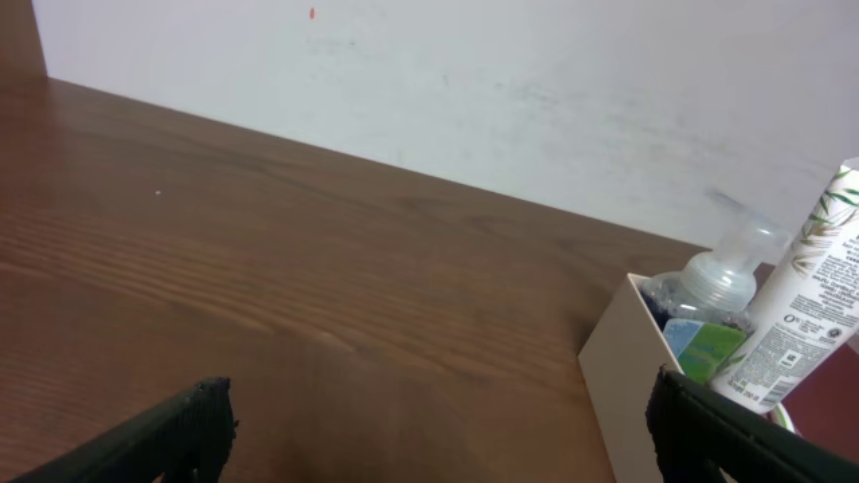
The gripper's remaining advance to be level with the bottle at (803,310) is 16.7 cm.
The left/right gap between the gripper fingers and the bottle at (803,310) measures 24.6 cm right.
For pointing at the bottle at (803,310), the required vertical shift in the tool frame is down.
